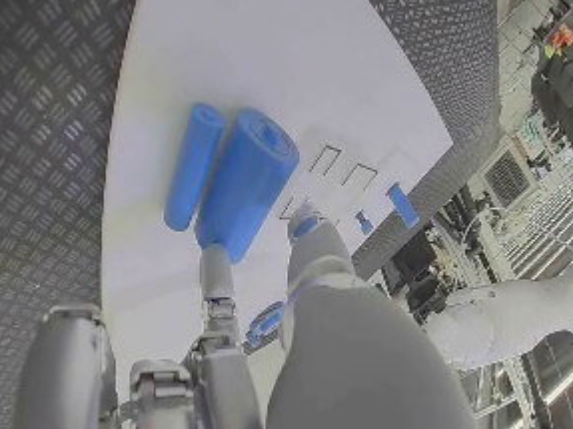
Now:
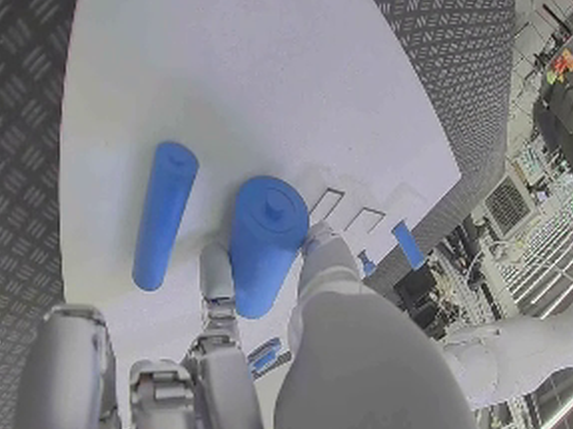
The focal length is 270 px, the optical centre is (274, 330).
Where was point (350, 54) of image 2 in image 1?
[341, 34]
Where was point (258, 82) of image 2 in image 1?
[268, 58]
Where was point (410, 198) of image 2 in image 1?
[403, 161]
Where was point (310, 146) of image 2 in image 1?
[310, 110]
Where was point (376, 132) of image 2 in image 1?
[367, 99]
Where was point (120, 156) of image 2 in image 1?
[161, 114]
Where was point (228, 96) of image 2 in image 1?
[245, 69]
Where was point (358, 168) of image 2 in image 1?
[352, 131]
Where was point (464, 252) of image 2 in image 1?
[462, 223]
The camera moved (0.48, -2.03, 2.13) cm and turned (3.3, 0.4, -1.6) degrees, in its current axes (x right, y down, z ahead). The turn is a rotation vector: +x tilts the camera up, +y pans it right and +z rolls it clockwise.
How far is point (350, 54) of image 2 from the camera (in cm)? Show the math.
In image 1: (341, 34)
Lens distortion: too large to triangulate
Estimated depth ≈ 8.2 cm
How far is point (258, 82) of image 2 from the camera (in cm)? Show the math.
In image 1: (268, 58)
Lens distortion: too large to triangulate
Estimated depth ≈ 7.6 cm
